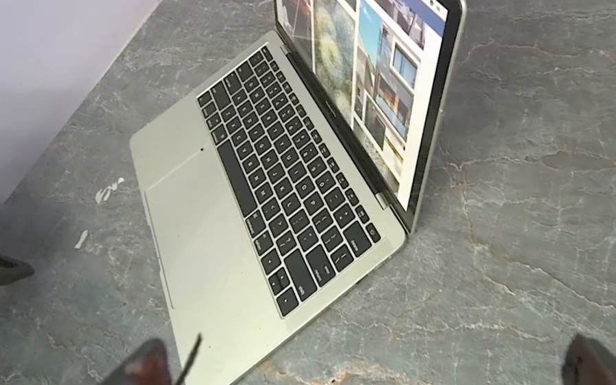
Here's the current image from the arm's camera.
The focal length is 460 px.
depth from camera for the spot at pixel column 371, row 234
about 39.3 cm
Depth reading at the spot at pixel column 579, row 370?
about 8.4 cm
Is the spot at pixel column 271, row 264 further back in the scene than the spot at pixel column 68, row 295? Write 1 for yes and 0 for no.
0
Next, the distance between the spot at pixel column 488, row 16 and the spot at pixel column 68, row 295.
about 51.0 cm
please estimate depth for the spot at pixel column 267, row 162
about 47.6 cm
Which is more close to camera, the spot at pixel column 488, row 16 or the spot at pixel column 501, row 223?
the spot at pixel column 501, row 223
